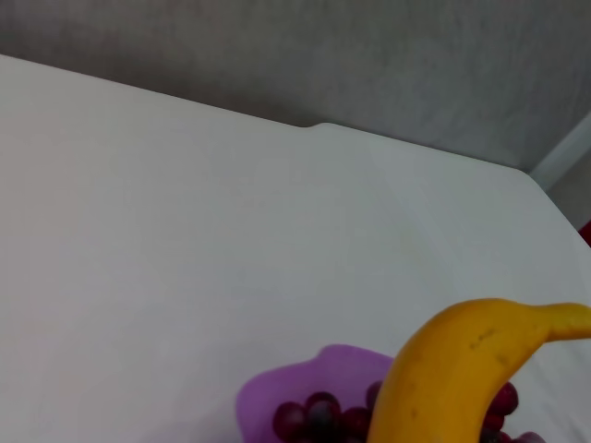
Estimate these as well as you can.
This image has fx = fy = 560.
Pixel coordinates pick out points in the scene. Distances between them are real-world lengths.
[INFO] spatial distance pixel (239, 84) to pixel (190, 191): 0.172 meters
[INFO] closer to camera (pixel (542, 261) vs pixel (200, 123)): Pixel (200, 123)
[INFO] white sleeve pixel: Can't see any white sleeve
